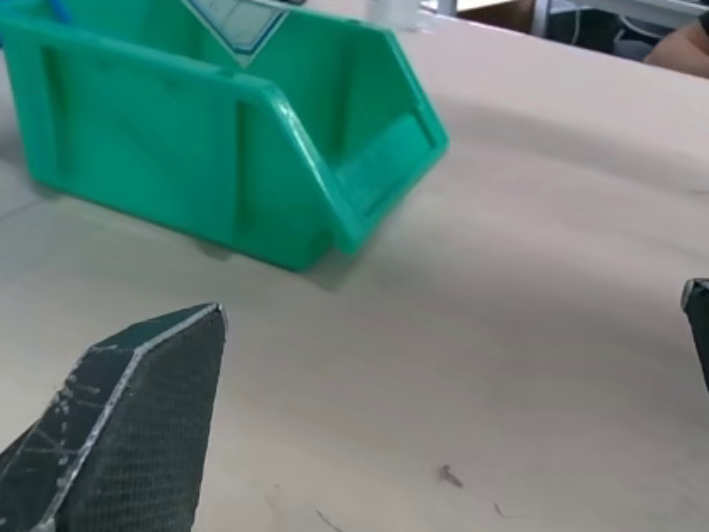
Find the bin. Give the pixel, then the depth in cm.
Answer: <225, 128>, 24.8 cm
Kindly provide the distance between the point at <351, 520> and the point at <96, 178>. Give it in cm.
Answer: 19.6 cm.
